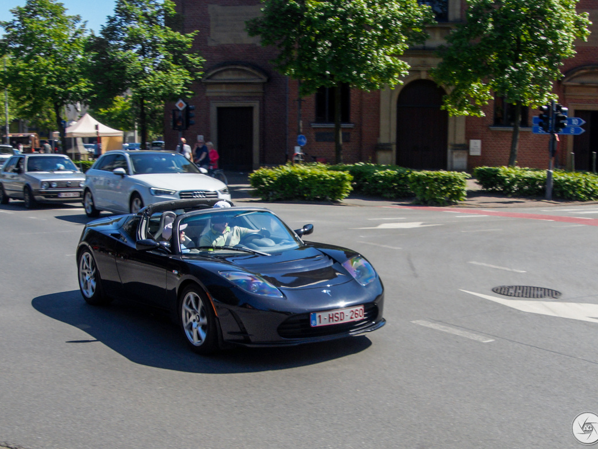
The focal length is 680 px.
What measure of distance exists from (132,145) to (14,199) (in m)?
42.1

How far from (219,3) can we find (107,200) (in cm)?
2050

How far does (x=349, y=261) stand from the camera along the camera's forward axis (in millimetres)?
6285

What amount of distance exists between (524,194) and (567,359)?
20129 millimetres

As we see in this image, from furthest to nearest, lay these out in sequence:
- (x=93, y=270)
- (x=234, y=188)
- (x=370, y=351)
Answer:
(x=234, y=188)
(x=93, y=270)
(x=370, y=351)

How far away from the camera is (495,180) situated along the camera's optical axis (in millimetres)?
25089

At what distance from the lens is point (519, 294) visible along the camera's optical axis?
8.38 m

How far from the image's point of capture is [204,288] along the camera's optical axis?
18.4 feet

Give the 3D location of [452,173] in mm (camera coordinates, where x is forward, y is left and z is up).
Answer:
(21759, -4871, 1614)

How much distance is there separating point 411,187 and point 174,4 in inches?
581

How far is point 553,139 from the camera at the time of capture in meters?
23.6

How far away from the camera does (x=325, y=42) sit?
81.7 feet

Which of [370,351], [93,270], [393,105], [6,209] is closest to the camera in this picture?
[370,351]

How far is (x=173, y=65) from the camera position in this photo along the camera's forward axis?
29286 mm

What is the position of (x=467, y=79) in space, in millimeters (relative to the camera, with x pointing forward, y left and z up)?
(26957, -6617, 5685)

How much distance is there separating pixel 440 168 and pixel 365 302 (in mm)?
28423

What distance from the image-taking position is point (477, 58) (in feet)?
87.7

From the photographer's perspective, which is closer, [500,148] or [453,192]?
[453,192]

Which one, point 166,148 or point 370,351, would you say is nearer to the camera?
point 370,351

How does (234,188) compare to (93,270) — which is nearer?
(93,270)

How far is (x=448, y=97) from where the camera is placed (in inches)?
1130

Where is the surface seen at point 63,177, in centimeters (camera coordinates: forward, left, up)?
(1936, 668, 133)

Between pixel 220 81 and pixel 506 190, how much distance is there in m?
15.1
